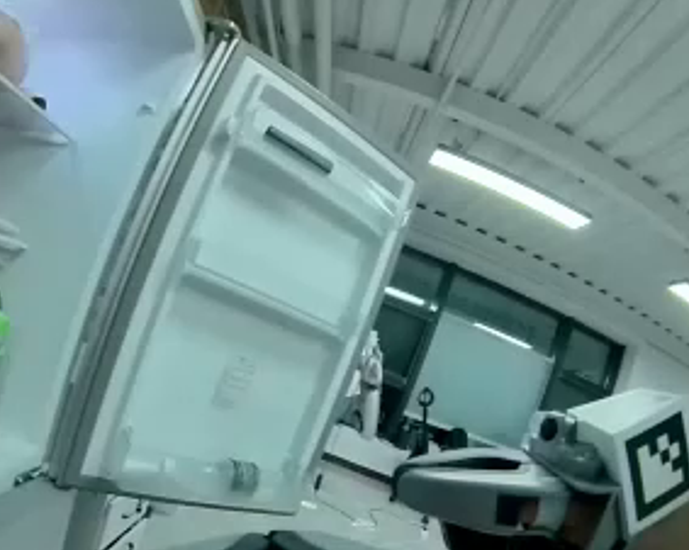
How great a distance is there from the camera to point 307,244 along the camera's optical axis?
0.676 meters

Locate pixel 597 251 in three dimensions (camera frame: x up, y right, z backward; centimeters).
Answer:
(32.4, 261.7, -360.7)

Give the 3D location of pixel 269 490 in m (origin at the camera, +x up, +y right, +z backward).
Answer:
(-0.369, -0.122, -0.548)

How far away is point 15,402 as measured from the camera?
0.423 metres

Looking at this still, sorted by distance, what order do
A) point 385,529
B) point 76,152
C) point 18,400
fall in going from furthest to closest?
1. point 385,529
2. point 76,152
3. point 18,400

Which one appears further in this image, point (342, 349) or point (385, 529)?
point (385, 529)

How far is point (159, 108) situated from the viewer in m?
0.547

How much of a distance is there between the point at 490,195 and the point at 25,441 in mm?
3730

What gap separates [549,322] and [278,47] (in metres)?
4.062

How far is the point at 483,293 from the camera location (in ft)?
13.914

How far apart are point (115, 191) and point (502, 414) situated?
4449mm

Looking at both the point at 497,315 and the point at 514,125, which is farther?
the point at 497,315

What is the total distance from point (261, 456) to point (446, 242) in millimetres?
3781

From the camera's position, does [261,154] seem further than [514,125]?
No

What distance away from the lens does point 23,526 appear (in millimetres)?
321

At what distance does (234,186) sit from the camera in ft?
1.935

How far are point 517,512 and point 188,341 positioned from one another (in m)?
0.508

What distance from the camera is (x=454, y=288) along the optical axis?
165.44 inches

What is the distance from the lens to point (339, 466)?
3426 mm

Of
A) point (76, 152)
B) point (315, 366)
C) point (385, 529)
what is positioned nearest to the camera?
point (76, 152)

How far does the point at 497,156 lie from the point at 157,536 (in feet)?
10.872

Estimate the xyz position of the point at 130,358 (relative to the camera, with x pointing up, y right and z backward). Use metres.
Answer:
(-0.117, -0.317, -0.475)

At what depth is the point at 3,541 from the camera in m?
0.277
